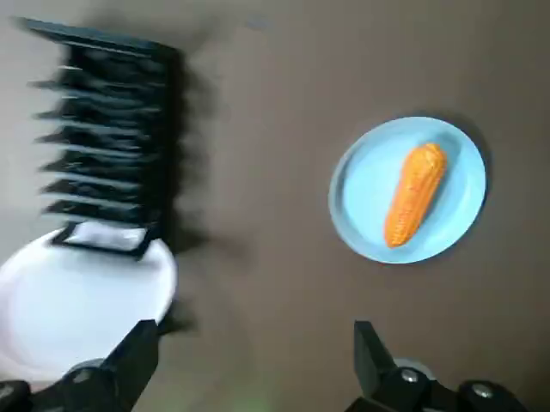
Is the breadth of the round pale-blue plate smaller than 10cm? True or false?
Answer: false
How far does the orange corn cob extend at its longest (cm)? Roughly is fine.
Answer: 13cm
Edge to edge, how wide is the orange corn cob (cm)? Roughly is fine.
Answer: 4cm
